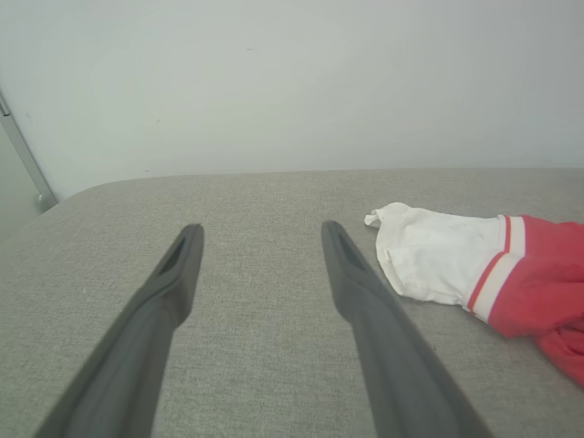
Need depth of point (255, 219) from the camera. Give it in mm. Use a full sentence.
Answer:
In camera coordinates, point (255, 219) has a depth of 328 millimeters.
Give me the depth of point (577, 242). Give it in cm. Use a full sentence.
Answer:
Looking through the camera, point (577, 242) is about 24.0 centimeters away.
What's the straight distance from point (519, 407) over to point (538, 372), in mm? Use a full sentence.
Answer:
As the crow flies, point (519, 407) to point (538, 372) is 28 millimeters.
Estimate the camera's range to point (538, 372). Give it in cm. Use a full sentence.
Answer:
Relative to the camera, point (538, 372) sits at a depth of 18.0 centimeters.
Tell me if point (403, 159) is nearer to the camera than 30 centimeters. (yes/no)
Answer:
No
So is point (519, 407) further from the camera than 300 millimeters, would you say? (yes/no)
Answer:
No
